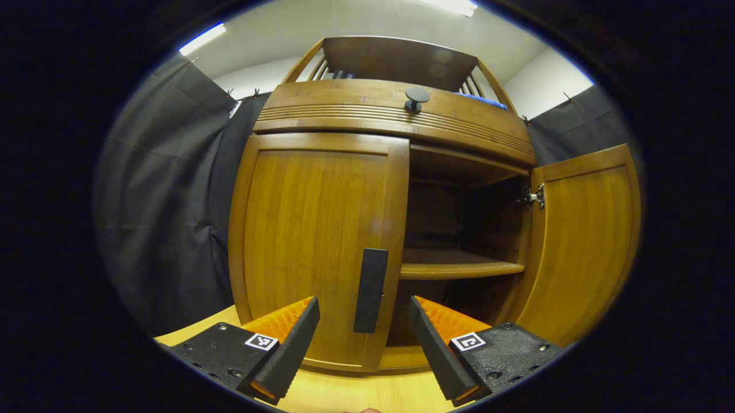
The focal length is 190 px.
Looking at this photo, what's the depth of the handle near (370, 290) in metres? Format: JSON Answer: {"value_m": 0.214}
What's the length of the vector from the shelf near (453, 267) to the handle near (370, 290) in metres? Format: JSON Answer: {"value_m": 0.175}
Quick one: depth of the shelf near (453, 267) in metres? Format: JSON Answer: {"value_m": 0.294}
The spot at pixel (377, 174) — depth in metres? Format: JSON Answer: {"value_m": 0.263}
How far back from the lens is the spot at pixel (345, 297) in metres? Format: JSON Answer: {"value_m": 0.248}
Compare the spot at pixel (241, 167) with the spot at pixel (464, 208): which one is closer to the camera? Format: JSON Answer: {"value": "spot at pixel (241, 167)"}
